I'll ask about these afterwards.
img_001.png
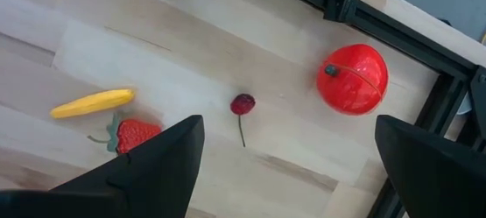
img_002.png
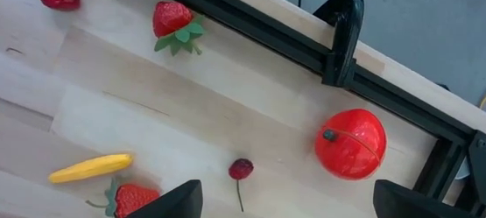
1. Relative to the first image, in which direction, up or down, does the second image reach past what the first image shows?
Up
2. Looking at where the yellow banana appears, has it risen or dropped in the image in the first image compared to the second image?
Risen
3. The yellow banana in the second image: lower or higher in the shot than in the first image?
Lower
